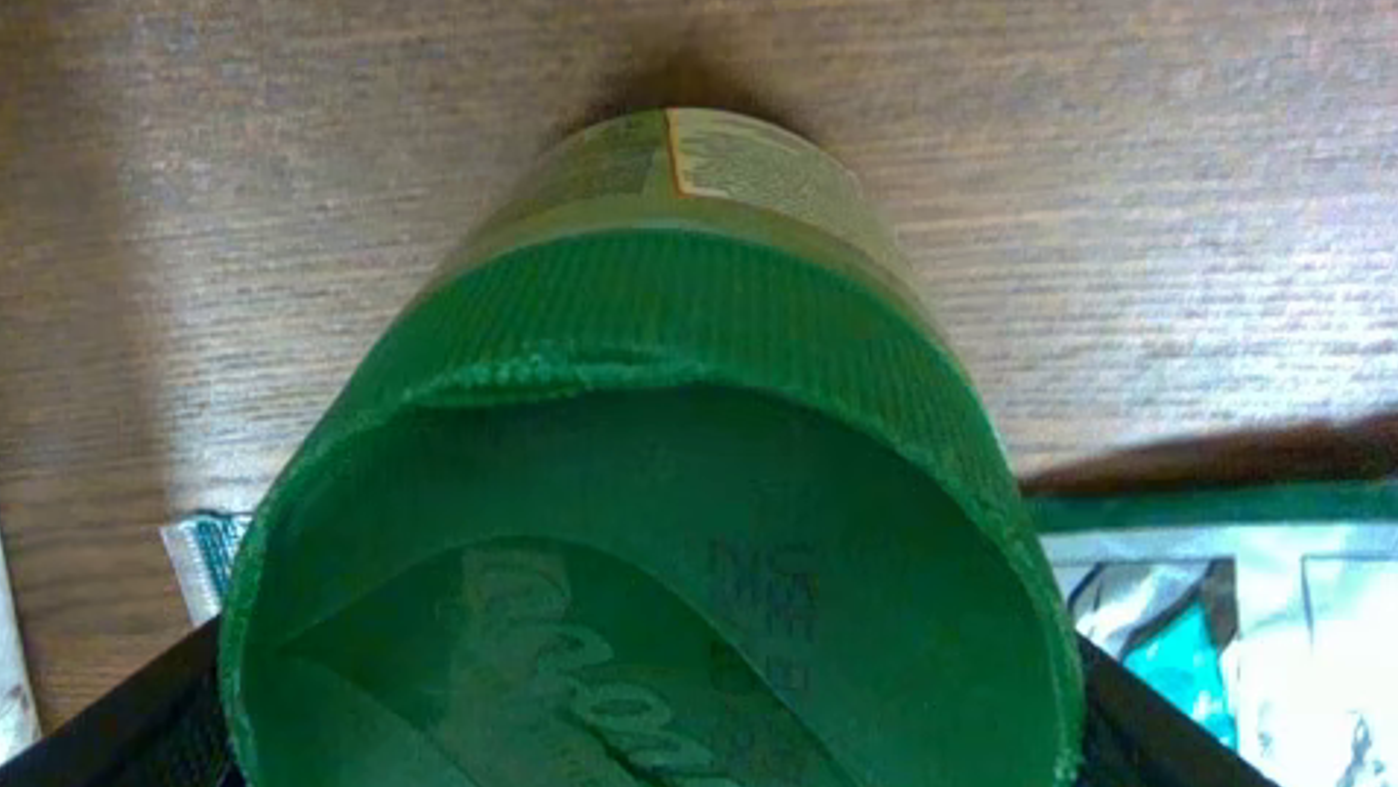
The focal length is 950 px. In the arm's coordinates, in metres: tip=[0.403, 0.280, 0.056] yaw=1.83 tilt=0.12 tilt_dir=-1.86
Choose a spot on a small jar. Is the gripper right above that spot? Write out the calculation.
Small jar: pixel (662, 569)
Where the gripper would land: (621, 649)
Offset right in the picture ≈ 0.004 m
Offset up in the picture ≈ 0.015 m
Picture right, in the arm's axes = (cos(yaw), sin(yaw)) = (cos(1.83), sin(1.83)) = (-0.256, 0.967)
Picture up, in the arm's axes = (-sin(yaw), cos(yaw)) = (-0.967, -0.256)
Move = offset right × picture right + offset up × picture up = 0.004 × (-0.256, 0.967) + 0.015 × (-0.967, -0.256) = (-0.016, 0.000) m
Target = tip + move = (0.403, 0.280) + (-0.016, 0.000) = (0.387, 0.280) m
Distance to move = √((-0.016)² + 0.000²) = 0.016 m
Lined up (within 0.02 m)? 0.016 < 0.02, so yes
